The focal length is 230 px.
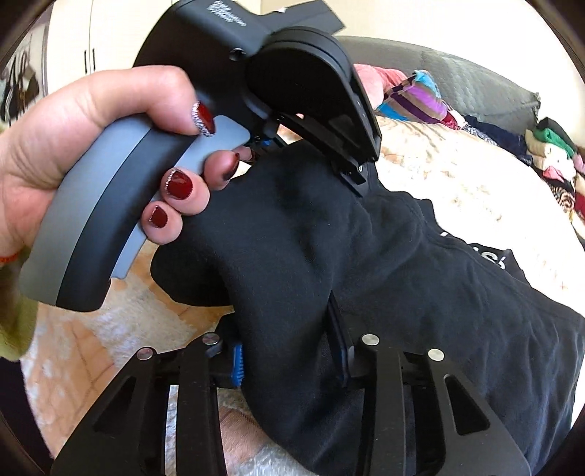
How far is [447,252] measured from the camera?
0.531 feet

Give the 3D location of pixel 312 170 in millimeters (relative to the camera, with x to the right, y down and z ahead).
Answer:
(12, -38, 117)

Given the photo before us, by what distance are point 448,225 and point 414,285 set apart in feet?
0.40

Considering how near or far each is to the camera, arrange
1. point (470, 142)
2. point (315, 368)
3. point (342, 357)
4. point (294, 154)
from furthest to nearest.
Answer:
1. point (470, 142)
2. point (294, 154)
3. point (315, 368)
4. point (342, 357)

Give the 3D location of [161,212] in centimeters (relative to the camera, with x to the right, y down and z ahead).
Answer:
(-4.8, -1.0, 7.3)

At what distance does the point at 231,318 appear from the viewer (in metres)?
0.10

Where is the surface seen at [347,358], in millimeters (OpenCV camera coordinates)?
(20, 42, 70)

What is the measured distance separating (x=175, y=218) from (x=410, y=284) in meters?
0.15

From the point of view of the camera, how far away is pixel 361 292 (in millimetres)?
137

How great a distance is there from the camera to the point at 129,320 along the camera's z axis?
0.12m

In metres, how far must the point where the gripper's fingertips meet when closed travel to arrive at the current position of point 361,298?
0.04

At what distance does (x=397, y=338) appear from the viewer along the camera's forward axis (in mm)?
119

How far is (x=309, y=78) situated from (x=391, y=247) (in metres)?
0.13

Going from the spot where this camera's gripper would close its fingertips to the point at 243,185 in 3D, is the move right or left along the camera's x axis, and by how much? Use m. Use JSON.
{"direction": "left", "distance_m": 0.025}

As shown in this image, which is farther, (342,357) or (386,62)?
(386,62)

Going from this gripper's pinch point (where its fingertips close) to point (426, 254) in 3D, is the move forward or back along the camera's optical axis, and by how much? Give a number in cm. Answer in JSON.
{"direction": "forward", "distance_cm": 3.1}

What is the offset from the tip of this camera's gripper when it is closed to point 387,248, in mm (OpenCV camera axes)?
(68, -31, 20)

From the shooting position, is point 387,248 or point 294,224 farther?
point 387,248

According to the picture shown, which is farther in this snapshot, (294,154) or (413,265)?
(413,265)

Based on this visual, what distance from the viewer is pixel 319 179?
117mm

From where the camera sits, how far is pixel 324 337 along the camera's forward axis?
102 mm

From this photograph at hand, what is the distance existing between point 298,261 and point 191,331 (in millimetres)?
86

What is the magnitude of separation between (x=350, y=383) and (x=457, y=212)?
268 mm

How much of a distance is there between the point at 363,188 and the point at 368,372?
4.07 inches

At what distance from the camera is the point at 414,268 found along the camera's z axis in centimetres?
15.1

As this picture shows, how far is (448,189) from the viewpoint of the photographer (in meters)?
0.27

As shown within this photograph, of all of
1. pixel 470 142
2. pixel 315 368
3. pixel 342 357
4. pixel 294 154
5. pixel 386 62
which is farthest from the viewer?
pixel 386 62
